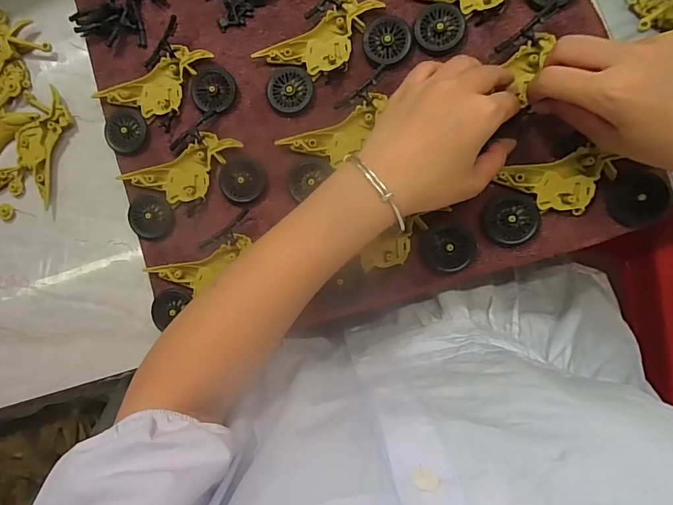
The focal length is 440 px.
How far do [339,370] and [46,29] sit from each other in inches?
15.35

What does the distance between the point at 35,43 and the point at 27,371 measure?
11.33 inches

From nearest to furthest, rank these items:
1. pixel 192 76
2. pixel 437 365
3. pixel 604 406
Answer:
1. pixel 604 406
2. pixel 437 365
3. pixel 192 76

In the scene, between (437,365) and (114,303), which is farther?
(114,303)

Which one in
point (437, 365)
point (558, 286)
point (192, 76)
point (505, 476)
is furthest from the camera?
point (558, 286)

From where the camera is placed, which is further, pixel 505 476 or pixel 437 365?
pixel 437 365

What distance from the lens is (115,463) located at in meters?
0.21

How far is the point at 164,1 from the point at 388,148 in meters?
0.24

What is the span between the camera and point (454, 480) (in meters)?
0.20

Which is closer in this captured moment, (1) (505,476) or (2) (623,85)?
(1) (505,476)

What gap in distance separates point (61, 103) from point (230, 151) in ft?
0.52

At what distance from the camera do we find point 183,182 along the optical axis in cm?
34.5

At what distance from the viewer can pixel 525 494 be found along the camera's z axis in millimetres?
190

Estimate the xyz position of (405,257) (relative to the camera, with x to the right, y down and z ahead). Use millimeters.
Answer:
(50, 3, 344)

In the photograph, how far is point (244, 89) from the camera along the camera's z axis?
1.150 ft

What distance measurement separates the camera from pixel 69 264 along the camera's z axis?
361 millimetres

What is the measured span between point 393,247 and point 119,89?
0.26 meters

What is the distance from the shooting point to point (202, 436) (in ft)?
0.78

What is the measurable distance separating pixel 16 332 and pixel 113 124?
0.658 feet

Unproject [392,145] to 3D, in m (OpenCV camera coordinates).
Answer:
(0.032, -0.066, 0.269)

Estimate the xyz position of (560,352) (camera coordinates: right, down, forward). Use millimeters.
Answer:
(179, 80, 395)

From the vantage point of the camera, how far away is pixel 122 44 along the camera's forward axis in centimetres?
34.8

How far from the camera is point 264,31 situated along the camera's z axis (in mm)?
349
